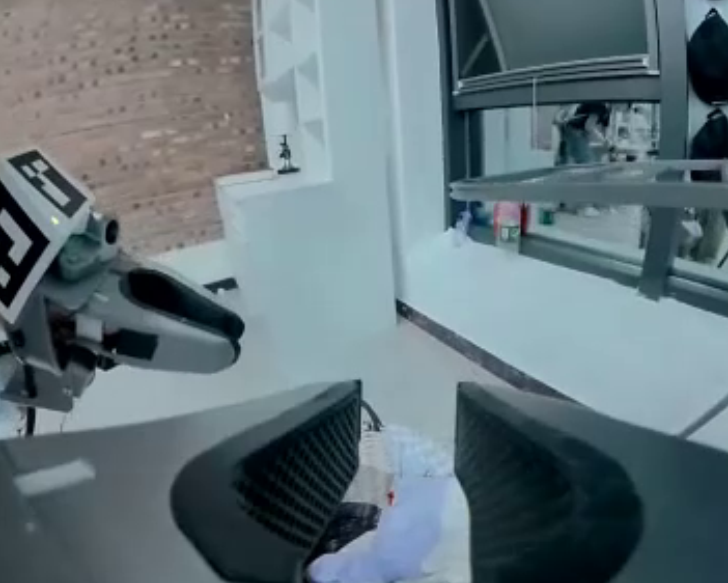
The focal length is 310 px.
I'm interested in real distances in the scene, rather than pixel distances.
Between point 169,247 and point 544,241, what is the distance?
2.072m

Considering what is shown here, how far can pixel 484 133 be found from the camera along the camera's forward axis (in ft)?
4.264

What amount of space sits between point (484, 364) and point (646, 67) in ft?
3.759

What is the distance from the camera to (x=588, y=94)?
0.698 meters

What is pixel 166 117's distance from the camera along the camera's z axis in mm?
1539

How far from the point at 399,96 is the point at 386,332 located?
1042 millimetres

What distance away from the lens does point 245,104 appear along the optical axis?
172.5cm

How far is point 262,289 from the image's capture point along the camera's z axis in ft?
3.620

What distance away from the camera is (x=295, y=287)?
1165mm

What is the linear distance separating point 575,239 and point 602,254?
0.154 m

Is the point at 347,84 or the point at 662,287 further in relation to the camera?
the point at 347,84

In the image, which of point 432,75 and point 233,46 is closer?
point 432,75

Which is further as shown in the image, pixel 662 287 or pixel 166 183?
pixel 166 183

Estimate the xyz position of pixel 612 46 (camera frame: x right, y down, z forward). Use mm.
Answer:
(820, -780, 640)

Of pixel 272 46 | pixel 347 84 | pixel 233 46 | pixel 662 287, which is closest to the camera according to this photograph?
pixel 662 287

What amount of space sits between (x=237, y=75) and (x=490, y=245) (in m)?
1.805

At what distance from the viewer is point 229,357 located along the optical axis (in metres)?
0.214

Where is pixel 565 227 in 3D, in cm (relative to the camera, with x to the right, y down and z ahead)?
(83.7, -24.3, 113.0)

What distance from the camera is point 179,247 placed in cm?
186.9

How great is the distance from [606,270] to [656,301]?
20.1cm

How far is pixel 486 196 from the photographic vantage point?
1.056 feet

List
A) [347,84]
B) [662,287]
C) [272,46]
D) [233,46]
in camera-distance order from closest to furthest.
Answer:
[662,287] → [347,84] → [272,46] → [233,46]

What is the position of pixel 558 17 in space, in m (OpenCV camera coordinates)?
(0.706, -0.983, 0.738)
